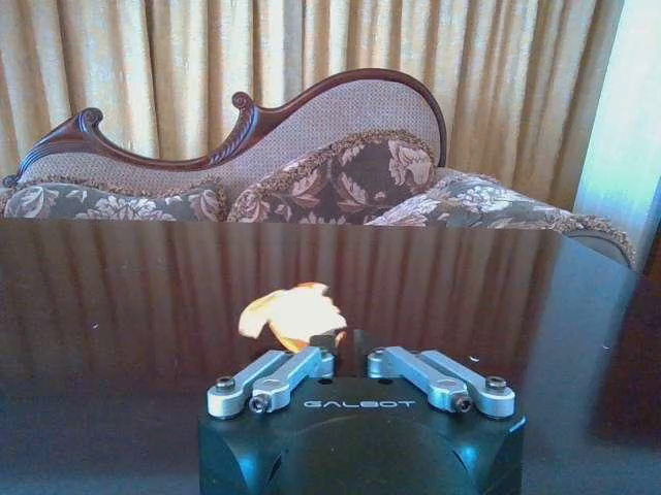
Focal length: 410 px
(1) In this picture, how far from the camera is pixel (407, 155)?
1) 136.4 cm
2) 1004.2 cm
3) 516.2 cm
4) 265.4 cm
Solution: 1
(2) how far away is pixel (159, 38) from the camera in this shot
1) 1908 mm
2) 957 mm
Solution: 1
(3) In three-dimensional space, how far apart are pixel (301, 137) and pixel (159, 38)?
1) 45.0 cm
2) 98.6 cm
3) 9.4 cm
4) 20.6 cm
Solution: 2
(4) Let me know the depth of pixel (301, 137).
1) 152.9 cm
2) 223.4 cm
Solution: 1
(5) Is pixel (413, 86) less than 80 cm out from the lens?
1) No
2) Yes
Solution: 1
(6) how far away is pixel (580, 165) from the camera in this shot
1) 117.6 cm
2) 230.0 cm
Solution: 2
